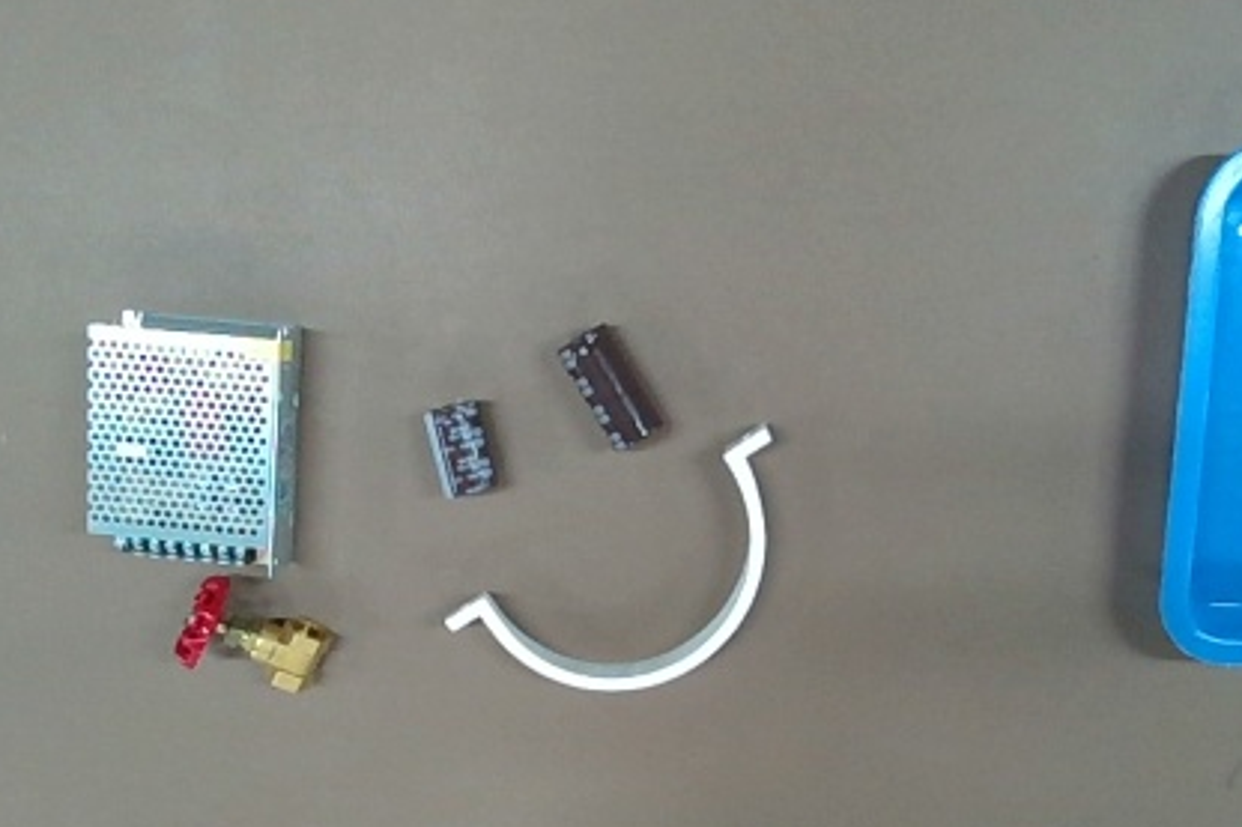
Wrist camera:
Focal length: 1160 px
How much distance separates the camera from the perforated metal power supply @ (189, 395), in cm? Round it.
59
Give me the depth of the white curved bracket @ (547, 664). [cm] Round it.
62
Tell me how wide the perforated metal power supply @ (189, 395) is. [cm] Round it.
11
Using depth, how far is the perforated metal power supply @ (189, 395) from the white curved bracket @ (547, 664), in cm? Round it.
23
